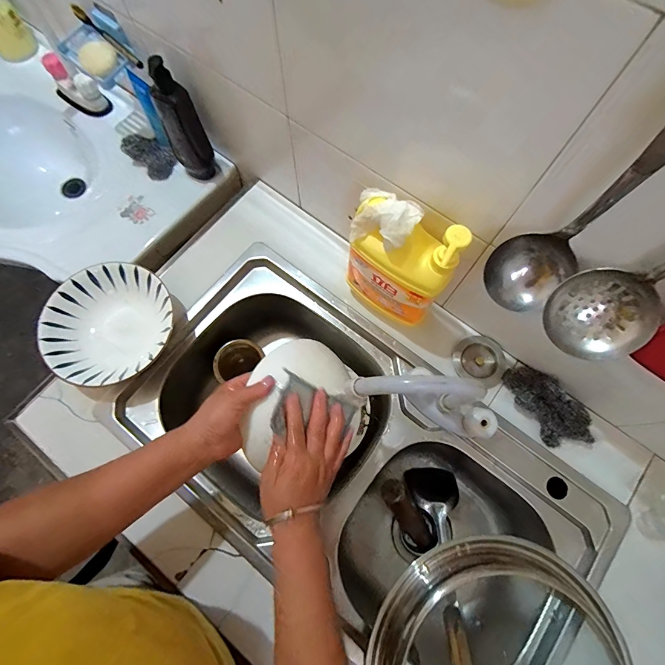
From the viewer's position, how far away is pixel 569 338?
15.41 inches

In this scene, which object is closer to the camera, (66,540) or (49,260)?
(66,540)

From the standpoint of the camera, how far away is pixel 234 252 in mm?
718

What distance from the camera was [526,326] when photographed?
58.8 centimetres

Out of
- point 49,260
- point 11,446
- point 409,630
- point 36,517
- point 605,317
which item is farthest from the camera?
point 11,446

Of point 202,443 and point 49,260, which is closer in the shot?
point 202,443

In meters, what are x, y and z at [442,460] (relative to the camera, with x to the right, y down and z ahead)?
(0.215, 0.251, 0.708)

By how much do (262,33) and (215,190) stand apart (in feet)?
1.143

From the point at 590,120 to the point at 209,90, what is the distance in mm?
668

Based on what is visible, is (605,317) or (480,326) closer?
(605,317)

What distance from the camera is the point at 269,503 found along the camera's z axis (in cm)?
39.2

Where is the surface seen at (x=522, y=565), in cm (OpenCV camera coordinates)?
(25.7, 31.5, 49.0)

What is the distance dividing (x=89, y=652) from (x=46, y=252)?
74.6 centimetres

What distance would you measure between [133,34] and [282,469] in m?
0.779

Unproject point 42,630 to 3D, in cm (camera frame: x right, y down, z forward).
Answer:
(-18.8, 19.3, 23.5)

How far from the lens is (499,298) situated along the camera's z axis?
1.379 ft

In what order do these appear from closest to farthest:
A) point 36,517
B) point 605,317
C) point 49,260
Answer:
point 36,517 → point 605,317 → point 49,260

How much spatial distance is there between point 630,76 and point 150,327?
0.639 meters

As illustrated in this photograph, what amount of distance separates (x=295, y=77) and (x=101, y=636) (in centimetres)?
59.8

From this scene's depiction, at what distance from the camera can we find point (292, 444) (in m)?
0.408

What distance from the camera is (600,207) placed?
0.998ft

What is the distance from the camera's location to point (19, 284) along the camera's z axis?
4.885 ft

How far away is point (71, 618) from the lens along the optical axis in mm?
252
